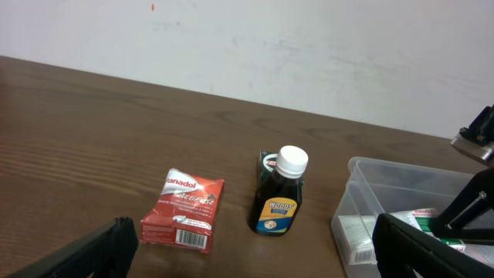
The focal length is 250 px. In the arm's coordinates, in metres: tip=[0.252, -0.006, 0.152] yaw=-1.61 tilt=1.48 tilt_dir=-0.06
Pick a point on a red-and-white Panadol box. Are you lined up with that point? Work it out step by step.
Red-and-white Panadol box: at (177, 223)
Spot straight below the gripper: below the image
Error right in the image: about -0.041 m
Error up in the image: about 0.103 m
Image right, in the arm's axes = (cos(yaw), sin(yaw)) = (cos(-1.61), sin(-1.61)) = (-0.039, -0.999)
Image up, in the arm's axes = (-sin(yaw), cos(yaw)) = (0.999, -0.039)
Move = error right * image right + error up * image up = -0.041 * (-0.039, -0.999) + 0.103 * (0.999, -0.039) = (0.104, 0.037) m
Target = tip + move = (0.252, -0.006) + (0.104, 0.037) = (0.356, 0.031) m
Length of the move = sqrt(0.104^2 + 0.037^2) = 0.110 m
Lined up (within 0.02 m)? 0.110 >= 0.02, so no
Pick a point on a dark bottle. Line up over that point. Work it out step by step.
Dark bottle: at (276, 205)
Spot straight below the gripper: below the image
Error right in the image: about 0.055 m
Error up in the image: about 0.127 m
Image right, in the arm's axes = (cos(yaw), sin(yaw)) = (cos(-1.61), sin(-1.61)) = (-0.039, -0.999)
Image up, in the arm's axes = (-sin(yaw), cos(yaw)) = (0.999, -0.039)
Move = error right * image right + error up * image up = 0.055 * (-0.039, -0.999) + 0.127 * (0.999, -0.039) = (0.125, -0.060) m
Target = tip + move = (0.252, -0.006) + (0.125, -0.060) = (0.377, -0.066) m
Length of the move = sqrt(0.125^2 + (-0.060)^2) = 0.139 m
Lined up to begin with (within 0.02 m)? 0.139 >= 0.02, so no
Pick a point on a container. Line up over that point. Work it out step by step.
Container: at (391, 188)
Spot straight below the gripper: below the image
Error right in the image: about 0.205 m
Error up in the image: about 0.173 m
Image right, in the arm's axes = (cos(yaw), sin(yaw)) = (cos(-1.61), sin(-1.61)) = (-0.039, -0.999)
Image up, in the arm's axes = (-sin(yaw), cos(yaw)) = (0.999, -0.039)
Move = error right * image right + error up * image up = 0.205 * (-0.039, -0.999) + 0.173 * (0.999, -0.039) = (0.165, -0.212) m
Target = tip + move = (0.252, -0.006) + (0.165, -0.212) = (0.417, -0.218) m
Length of the move = sqrt(0.165^2 + (-0.212)^2) = 0.269 m
Lined up to begin with (within 0.02 m)? 0.269 >= 0.02, so no
